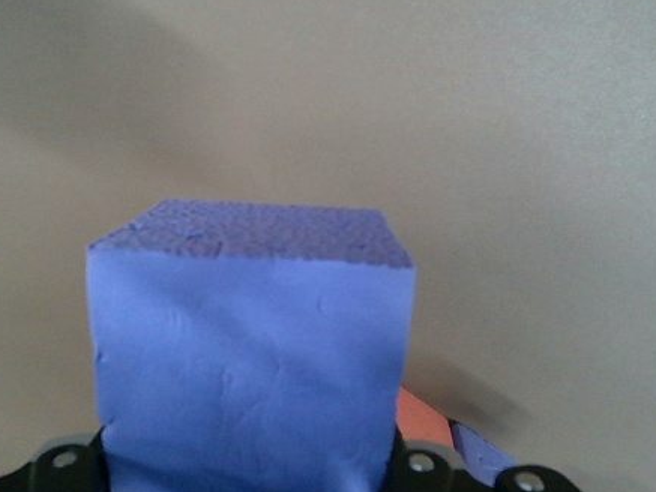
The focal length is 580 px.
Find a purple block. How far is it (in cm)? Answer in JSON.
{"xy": [249, 323], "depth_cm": 10.4}
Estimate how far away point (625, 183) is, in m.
0.311
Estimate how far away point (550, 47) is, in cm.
28.5
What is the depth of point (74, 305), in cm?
36.1
